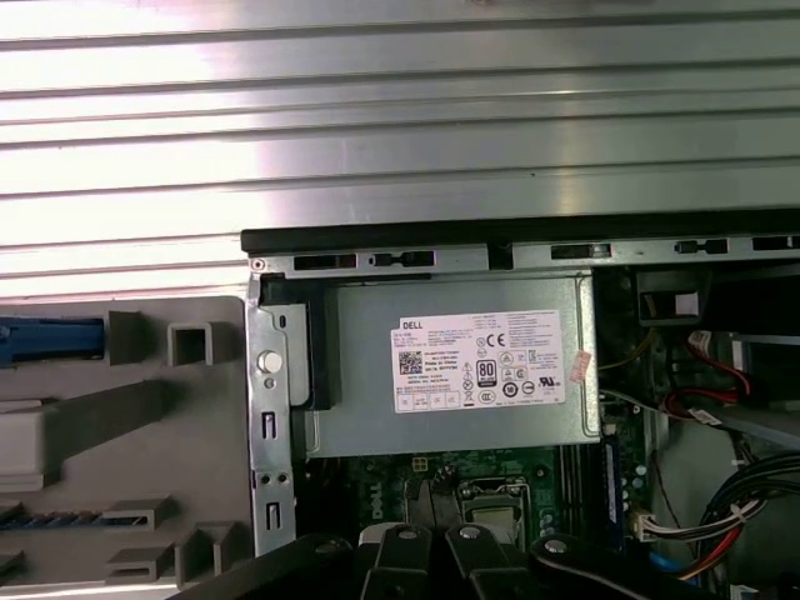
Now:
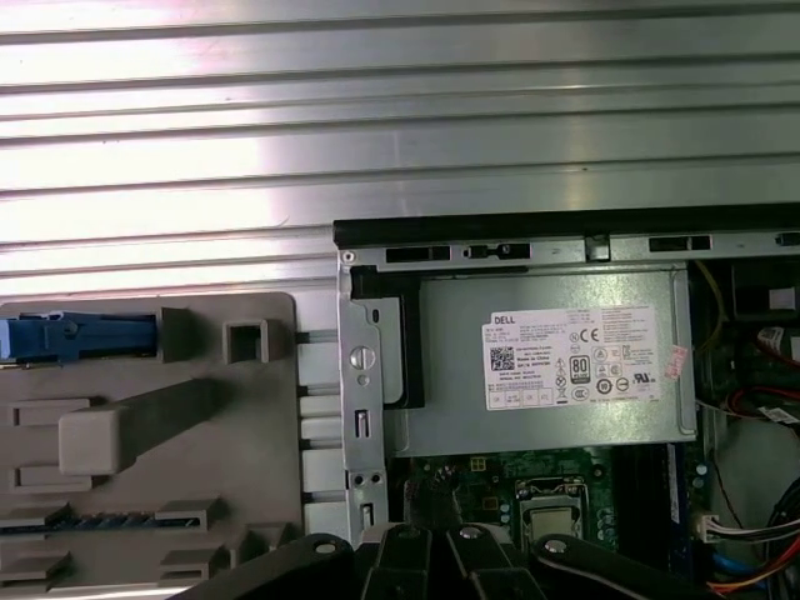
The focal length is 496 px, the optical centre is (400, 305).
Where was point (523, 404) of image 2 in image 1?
[430, 407]
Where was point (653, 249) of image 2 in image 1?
[554, 256]
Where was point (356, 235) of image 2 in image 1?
[265, 244]
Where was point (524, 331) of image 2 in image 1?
[432, 336]
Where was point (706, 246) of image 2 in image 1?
[608, 254]
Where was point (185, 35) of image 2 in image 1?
[138, 44]
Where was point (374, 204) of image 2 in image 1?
[323, 209]
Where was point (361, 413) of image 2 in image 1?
[268, 415]
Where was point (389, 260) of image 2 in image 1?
[297, 268]
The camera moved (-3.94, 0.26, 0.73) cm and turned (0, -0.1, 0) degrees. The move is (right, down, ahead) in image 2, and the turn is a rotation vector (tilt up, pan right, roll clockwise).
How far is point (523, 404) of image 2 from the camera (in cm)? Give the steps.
In image 1: (430, 407)
Lens distortion: small
With the camera's turn undone = (430, 407) rotated by (0, 0.1, 0) degrees = (431, 407)
Shift in x = 431 − 523 = -92 px
Pixels from centre = 431 − 400 = 31 px
Depth = (focal length × move right − pixels from centre × move ahead) / shift = (496 × (-3.94) − 31 × 0.73) / (-92) = (-1954.24 − 22.63) / (-92) = -1976.87 / (-92) = 21.5 cm
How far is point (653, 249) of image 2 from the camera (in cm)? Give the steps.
In image 1: (554, 256)
Lens distortion: small
With the camera's turn undone = (554, 256) rotated by (0, 0.1, 0) degrees = (555, 256)
Shift in x = 555 − 653 = -98 px
Pixels from centre = 555 − 400 = 155 px
Depth = (focal length × move right − pixels from centre × move ahead) / shift = (496 × (-3.94) − 155 × 0.73) / (-98) = (-1954.24 − 113.15) / (-98) = -2067.39 / (-98) = 21.1 cm
